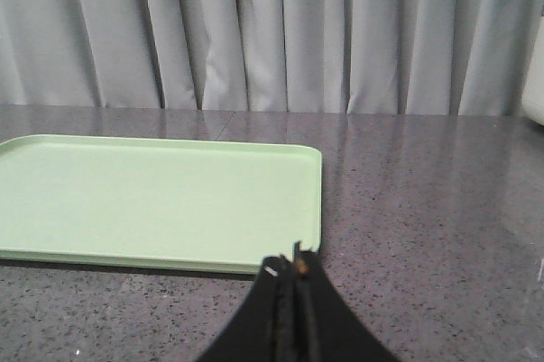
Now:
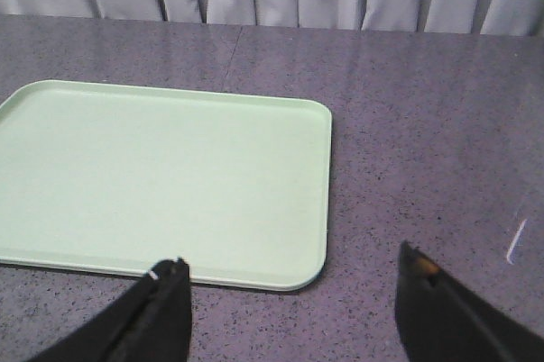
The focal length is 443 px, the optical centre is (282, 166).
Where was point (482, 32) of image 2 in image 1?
[460, 114]
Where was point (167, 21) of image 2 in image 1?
[164, 108]
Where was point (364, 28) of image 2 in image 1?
[349, 111]
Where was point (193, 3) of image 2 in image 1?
[190, 91]
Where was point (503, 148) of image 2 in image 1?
[497, 179]
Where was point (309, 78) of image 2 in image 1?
[299, 139]
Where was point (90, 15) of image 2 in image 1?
[92, 104]
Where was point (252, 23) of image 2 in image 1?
[244, 109]
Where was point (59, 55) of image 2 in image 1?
[57, 125]
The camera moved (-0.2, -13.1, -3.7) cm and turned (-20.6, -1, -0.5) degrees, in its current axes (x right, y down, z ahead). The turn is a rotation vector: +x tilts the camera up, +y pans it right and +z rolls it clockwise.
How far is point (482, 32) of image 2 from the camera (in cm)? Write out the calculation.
In image 1: (460, 114)
Lens distortion: small
Corrected for the turn = (460, 114) rotated by (20.6, 1, 0.5) degrees = (492, -62)
Shift in y = -62 - 32 = -94 px
Pixels from centre = -62 - 166 = -228 px
Depth = (focal length * move down - pixels from centre * move ahead) / shift = (443 * (-13.1) - (-228) * (-3.7)) / (-94) = (-5803.3 - 843.6) / (-94) = -6646.9 / (-94) = 70.7 cm
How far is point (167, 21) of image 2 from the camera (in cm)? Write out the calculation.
In image 1: (164, 108)
Lens distortion: small
Corrected for the turn = (164, 108) rotated by (20.6, 1, 0.5) degrees = (160, -71)
Shift in y = -71 - 21 = -92 px
Pixels from centre = -71 - 166 = -237 px
Depth = (focal length * move down - pixels from centre * move ahead) / shift = (443 * (-13.1) - (-237) * (-3.7)) / (-92) = (-5803.3 - 876.9) / (-92) = -6680.2 / (-92) = 72.6 cm
